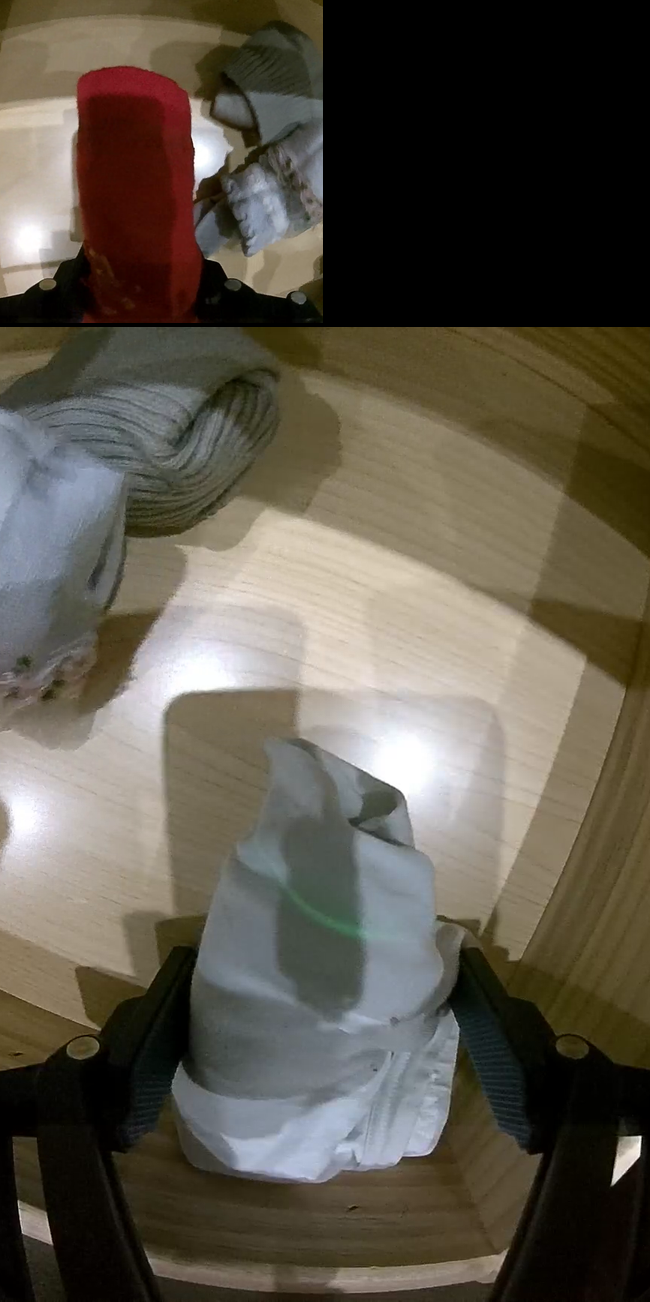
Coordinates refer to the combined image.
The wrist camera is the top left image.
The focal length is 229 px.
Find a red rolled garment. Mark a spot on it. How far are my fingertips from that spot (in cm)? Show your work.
Where the fingertips would meet: pixel (139, 238), depth ≈ 13.1 cm
Red rolled garment: pixel (136, 183), depth ≈ 7.7 cm
Ahead = object depth - fingertip depth = 7.7 - 13.1 = -5.4 cm
Right of the fingertips ≈ -0.1 cm
Down from the fingertips ≈ -3.3 cm
Straight-line distance = √(ahead² + right² + down²) = √((-5.4)² + (-0.1)² + (-3.3)²) = 6.3 cm
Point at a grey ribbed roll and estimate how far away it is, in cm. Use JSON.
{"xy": [274, 71], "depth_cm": 9.6}
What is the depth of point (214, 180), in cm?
12.8
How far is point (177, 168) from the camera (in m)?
0.08
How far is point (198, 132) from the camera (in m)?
0.12
